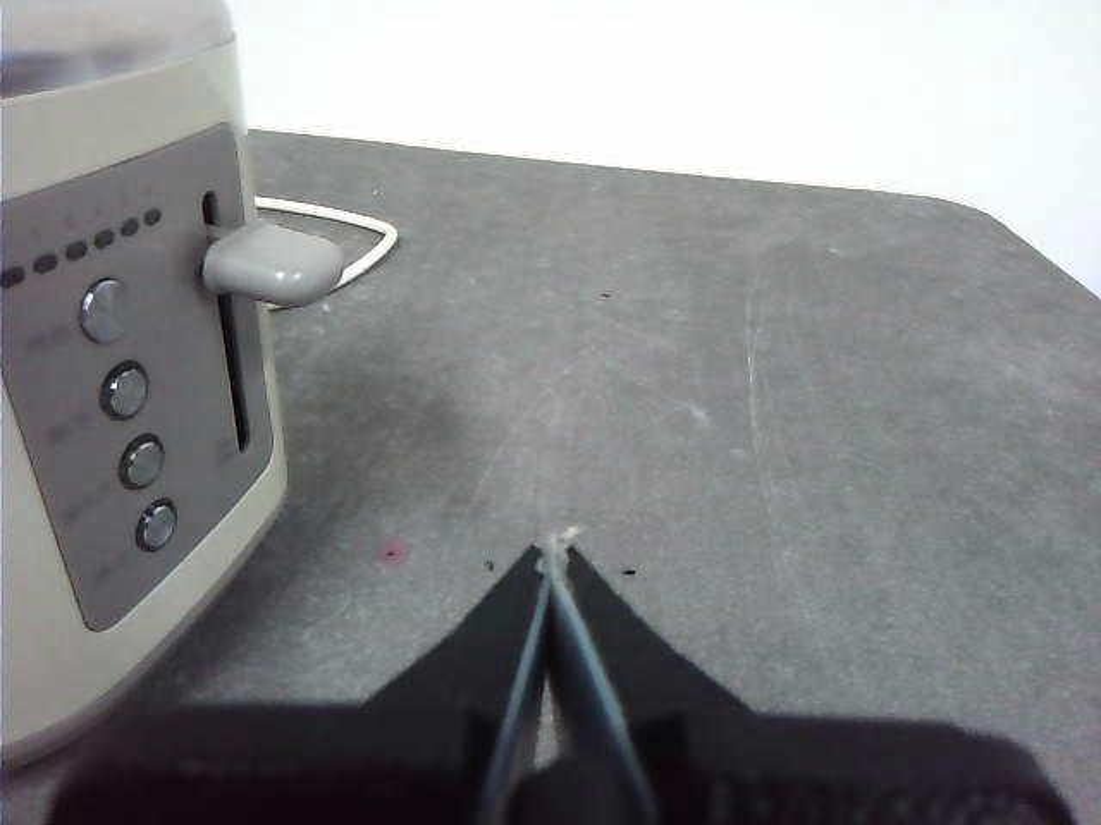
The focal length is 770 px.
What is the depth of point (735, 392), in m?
0.407
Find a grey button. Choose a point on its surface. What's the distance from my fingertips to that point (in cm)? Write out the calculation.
Where the fingertips would meet: at (563, 559), depth ≈ 13.4 cm
Grey button: at (159, 519), depth ≈ 20.3 cm
Ahead = object depth - fingertip depth = 20.3 - 13.4 = 6.9 cm
Right of the fingertips ≈ -10.5 cm
Down from the fingertips ≈ 0.3 cm
Straight-line distance = sqrt(ahead^2 + right^2 + down^2) = sqrt(6.9^2 + (-10.5)^2 + 0.3^2) = 12.6 cm
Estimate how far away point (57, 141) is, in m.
0.149
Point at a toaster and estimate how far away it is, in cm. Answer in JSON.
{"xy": [143, 267], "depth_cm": 17.8}
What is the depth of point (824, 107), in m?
0.695
